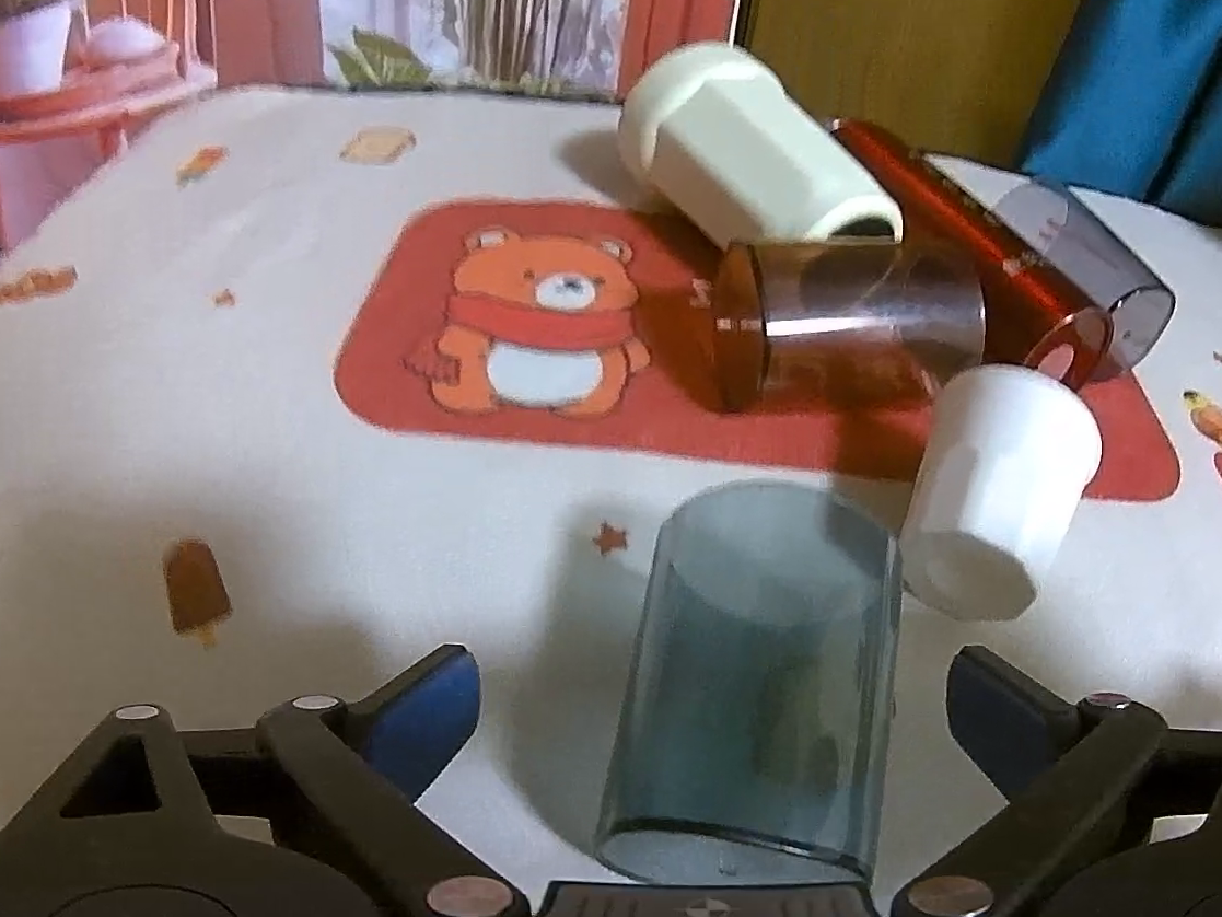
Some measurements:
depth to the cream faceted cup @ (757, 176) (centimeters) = 34
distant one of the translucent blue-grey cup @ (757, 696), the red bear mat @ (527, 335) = red bear mat
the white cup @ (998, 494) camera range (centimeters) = 24
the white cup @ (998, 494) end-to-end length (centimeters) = 9
